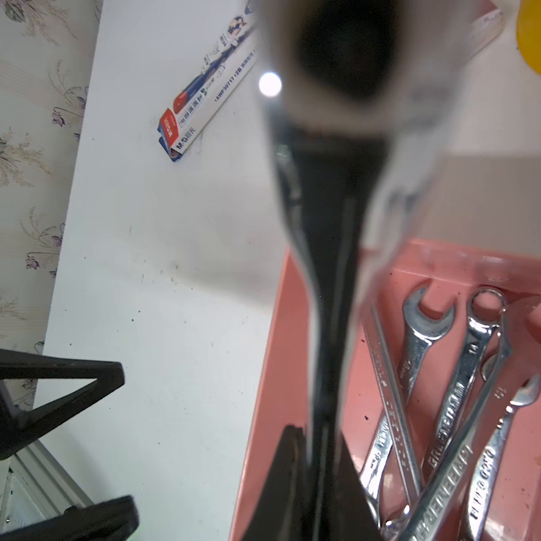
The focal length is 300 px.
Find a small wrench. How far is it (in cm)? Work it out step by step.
Location: (481, 329)
Endpoints: (426, 480), (491, 287)
Apparent size = √((491 − 426)² + (480 − 287)²) = 204 px
Actual size ≈ 12.4 cm
Depth = focal length × actual size ÷ apparent size = 300 × 12.4 ÷ 204 = 18.2 cm
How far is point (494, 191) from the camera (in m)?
0.199
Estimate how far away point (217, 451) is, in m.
0.293
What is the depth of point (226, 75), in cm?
32.8
